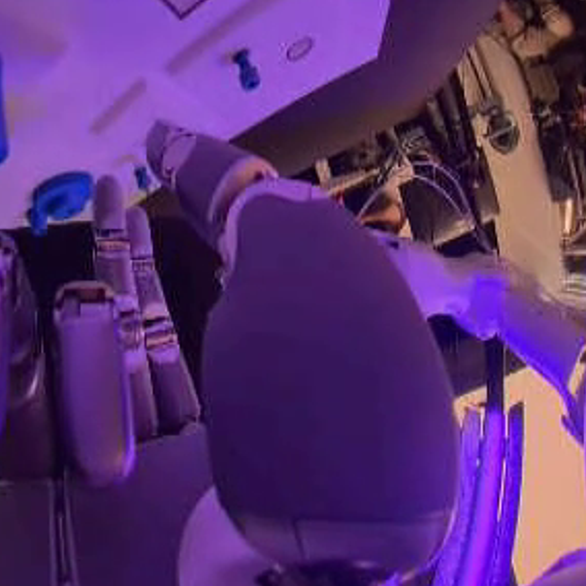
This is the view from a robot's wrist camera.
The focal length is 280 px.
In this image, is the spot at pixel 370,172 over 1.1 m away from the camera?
Yes.
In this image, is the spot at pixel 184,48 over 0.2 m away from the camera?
No.
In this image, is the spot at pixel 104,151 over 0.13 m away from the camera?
Yes.
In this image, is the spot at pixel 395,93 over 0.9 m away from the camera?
No.
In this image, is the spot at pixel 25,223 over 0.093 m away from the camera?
Yes.
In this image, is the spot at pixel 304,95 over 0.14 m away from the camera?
Yes.
